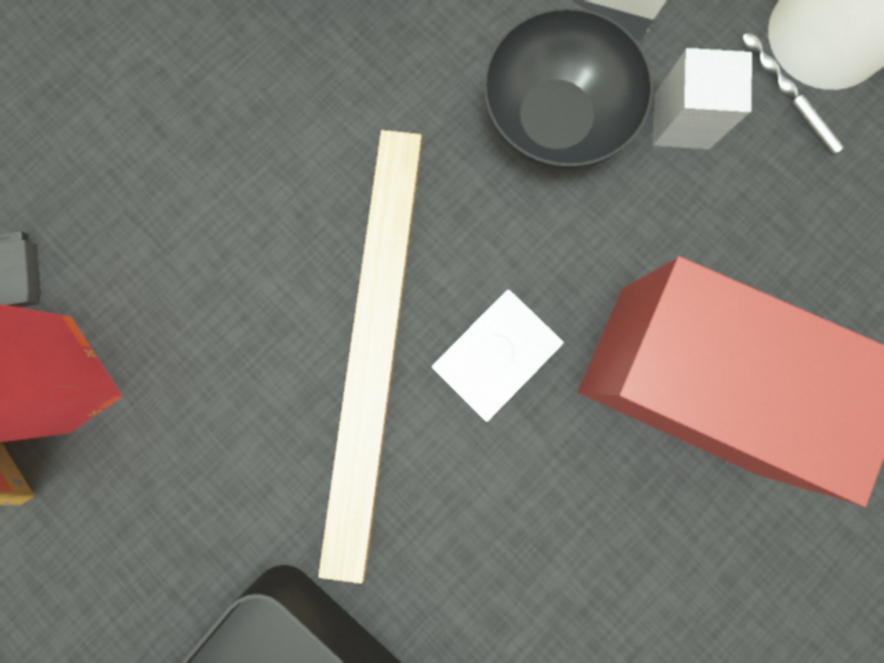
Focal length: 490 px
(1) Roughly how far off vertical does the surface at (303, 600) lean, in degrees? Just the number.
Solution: 0
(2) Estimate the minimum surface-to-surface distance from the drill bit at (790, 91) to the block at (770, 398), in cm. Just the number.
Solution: 13
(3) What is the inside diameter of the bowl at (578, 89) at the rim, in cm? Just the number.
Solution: 9
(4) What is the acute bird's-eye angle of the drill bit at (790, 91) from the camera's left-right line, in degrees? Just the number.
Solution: 57
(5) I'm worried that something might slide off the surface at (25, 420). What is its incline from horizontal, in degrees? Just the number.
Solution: 90
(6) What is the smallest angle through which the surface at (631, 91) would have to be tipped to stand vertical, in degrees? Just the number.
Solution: 35
